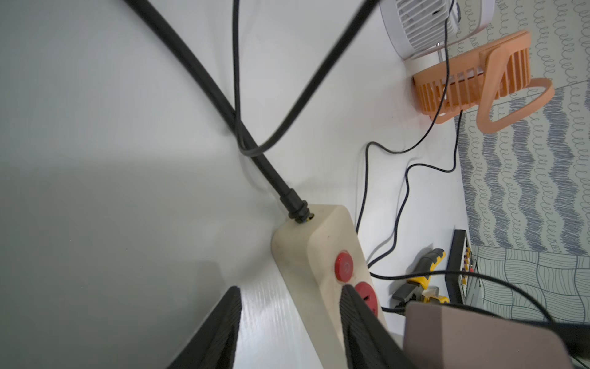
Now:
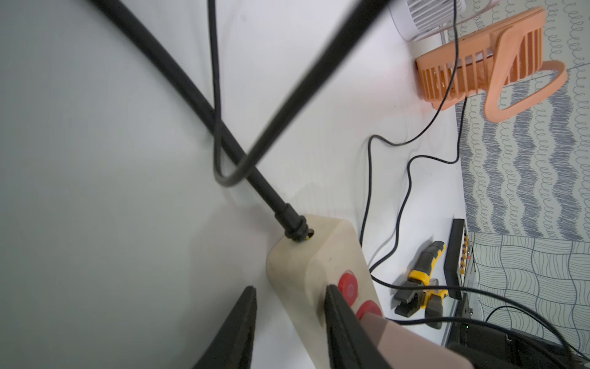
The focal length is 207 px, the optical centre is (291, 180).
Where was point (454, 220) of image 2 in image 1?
[455, 231]
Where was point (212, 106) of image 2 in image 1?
[232, 106]
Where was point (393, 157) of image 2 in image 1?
[391, 164]
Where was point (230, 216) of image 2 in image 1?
[242, 198]
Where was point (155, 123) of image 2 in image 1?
[186, 116]
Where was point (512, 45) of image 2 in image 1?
[499, 63]
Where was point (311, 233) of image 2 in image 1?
[311, 217]
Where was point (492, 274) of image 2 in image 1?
[498, 289]
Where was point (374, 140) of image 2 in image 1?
[372, 146]
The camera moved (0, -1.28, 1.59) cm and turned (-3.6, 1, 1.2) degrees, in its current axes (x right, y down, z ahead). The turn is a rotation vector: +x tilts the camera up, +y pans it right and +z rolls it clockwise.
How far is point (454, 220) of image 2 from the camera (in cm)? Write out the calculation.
Same point in image 1: (455, 231)
Lens distortion: small
With the camera's turn undone = (455, 231) rotated by (3.6, -1, -1.2) degrees = (448, 214)
Shift in x = 448 - 454 = -6 px, too small to triangulate
Depth ≈ 44.4 cm
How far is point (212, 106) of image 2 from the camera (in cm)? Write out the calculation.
Same point in image 1: (232, 106)
Lens distortion: small
With the camera's turn undone = (232, 106) rotated by (3.6, -1, -1.2) degrees = (225, 92)
Shift in y = 92 - 106 = -14 px
Pixels from centre = 92 - 180 = -88 px
Depth = (focal length * move down - pixels from centre * move ahead) / shift = (207 * (-1.28) - (-88) * 1.59) / (-14) = (-264.96 - (-139.92)) / (-14) = -125.04 / (-14) = 8.9 cm
